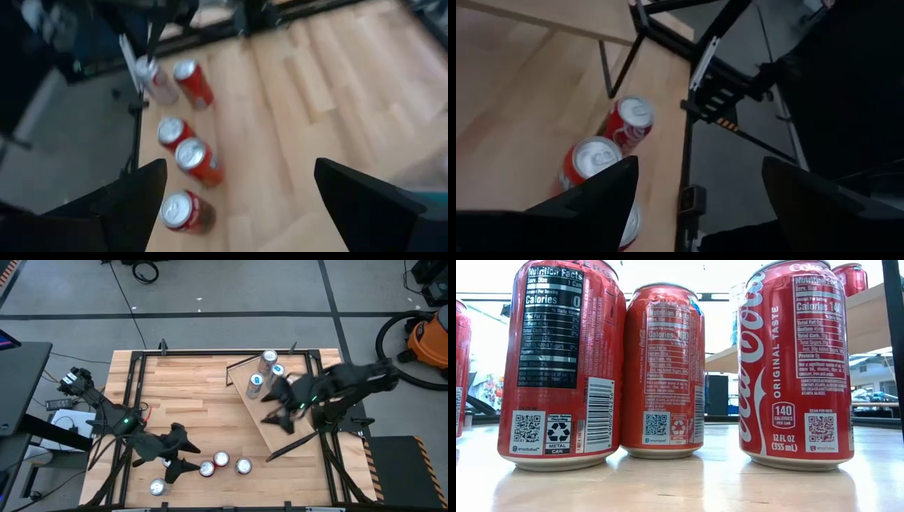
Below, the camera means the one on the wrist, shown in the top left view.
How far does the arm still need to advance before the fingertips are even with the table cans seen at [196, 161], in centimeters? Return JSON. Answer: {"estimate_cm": 23.5}
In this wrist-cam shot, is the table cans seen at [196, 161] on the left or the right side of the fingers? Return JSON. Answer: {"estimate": "left"}
